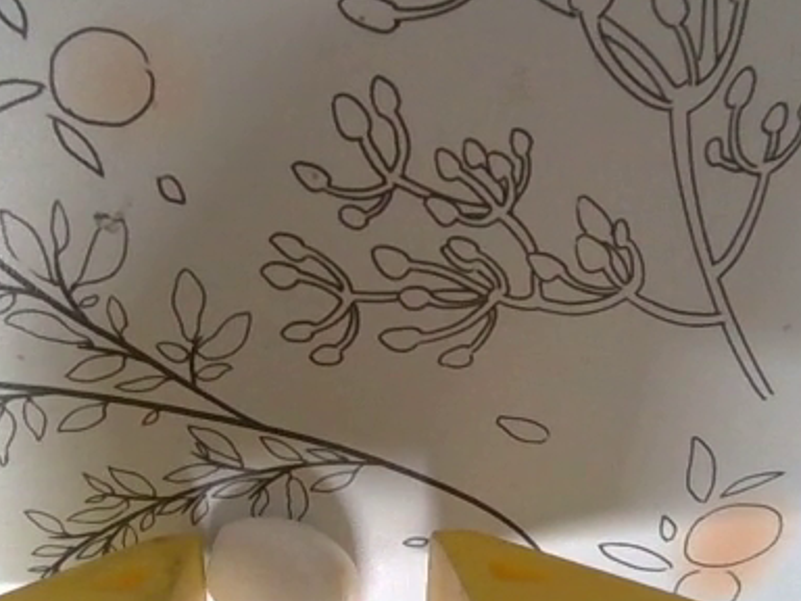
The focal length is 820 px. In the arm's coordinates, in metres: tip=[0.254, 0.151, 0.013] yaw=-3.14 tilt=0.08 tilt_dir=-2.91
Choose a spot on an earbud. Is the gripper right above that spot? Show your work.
Earbud: at (282, 583)
Where the gripper would land: (317, 559)
Offset right in the picture ≈ -0.004 m
Offset up in the picture ≈ -0.003 m
Picture right, in the arm's axes = (cos(yaw), sin(yaw)) = (cos(-3.14), sin(-3.14)) = (-1.000, -0.002)
Picture up, in the arm's axes = (-sin(yaw), cos(yaw)) = (0.002, -1.000)
Move = offset right * picture right + offset up * picture up = -0.004 * (-1.000, -0.002) + (-0.003) * (0.002, -1.000) = (0.004, 0.003) m
New position = tip + move = (0.254, 0.151) + (0.004, 0.003) = (0.258, 0.154) m
Length of the move = sqrt(0.004^2 + 0.003^2) = 0.005 m
Lined up (within 0.02 m)? 0.005 < 0.02, so yes
